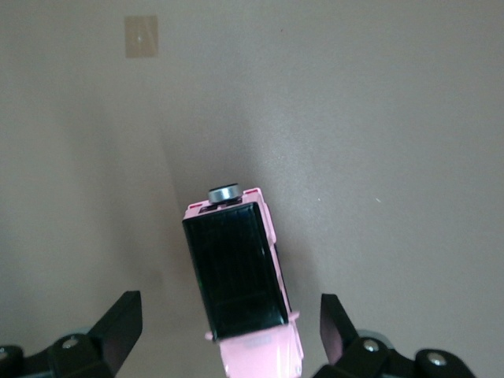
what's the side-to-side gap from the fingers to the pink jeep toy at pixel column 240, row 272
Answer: 0.4 cm to the right
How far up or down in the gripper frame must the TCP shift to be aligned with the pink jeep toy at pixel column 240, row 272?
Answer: 1.7 cm up
